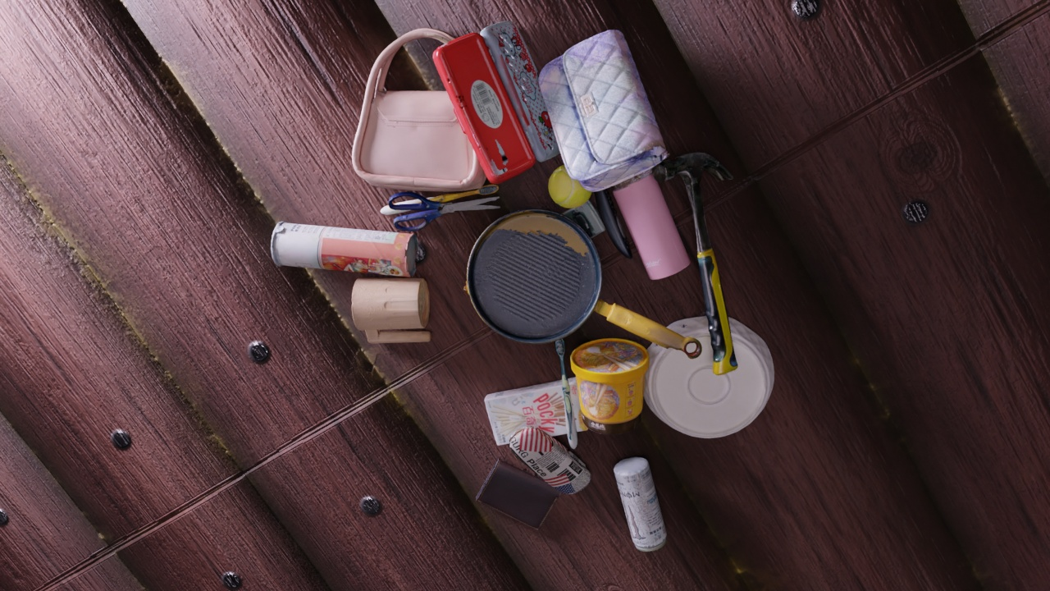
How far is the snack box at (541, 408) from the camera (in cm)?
122.8
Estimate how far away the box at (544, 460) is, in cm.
122.9
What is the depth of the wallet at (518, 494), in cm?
127.9
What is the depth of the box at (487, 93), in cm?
105.1
